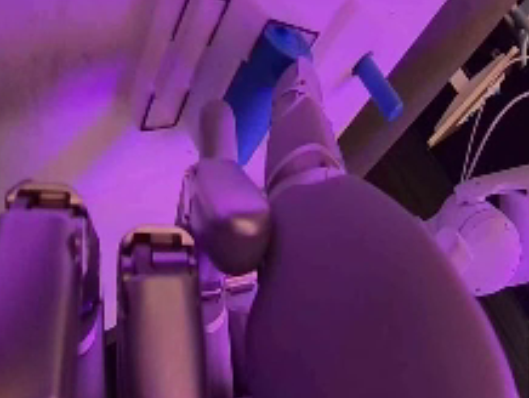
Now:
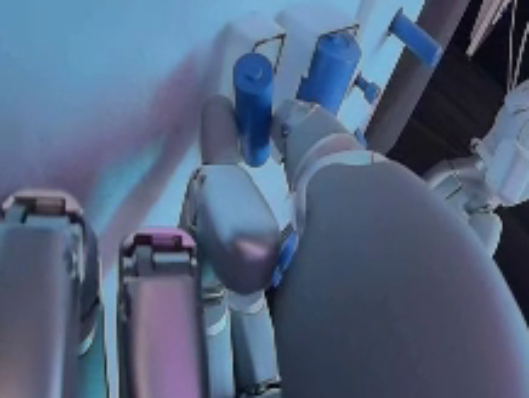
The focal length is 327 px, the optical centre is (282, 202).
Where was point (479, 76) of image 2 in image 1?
[433, 167]
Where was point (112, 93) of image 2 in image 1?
out of view
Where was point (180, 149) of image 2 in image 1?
[90, 85]
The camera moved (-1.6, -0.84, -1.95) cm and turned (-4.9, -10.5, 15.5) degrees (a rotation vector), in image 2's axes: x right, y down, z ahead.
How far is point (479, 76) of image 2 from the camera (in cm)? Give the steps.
Match in image 1: (433, 167)
Lens distortion: too large to triangulate
Estimated depth ≈ 183.4 cm
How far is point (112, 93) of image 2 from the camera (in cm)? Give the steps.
Match in image 1: out of view, so can't triangulate
Estimated depth ≈ 9.3 cm
